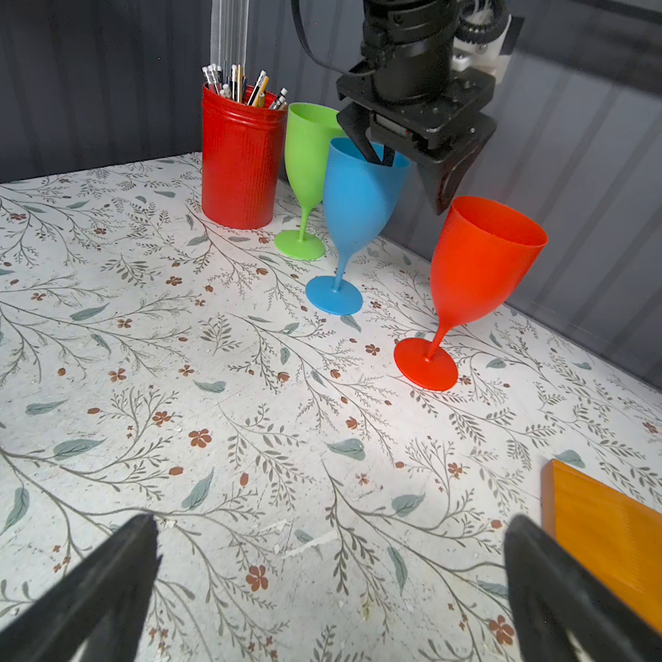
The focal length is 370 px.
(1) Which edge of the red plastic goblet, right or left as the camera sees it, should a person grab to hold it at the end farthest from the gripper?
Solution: Right
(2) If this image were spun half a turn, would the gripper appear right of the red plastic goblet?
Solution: Yes
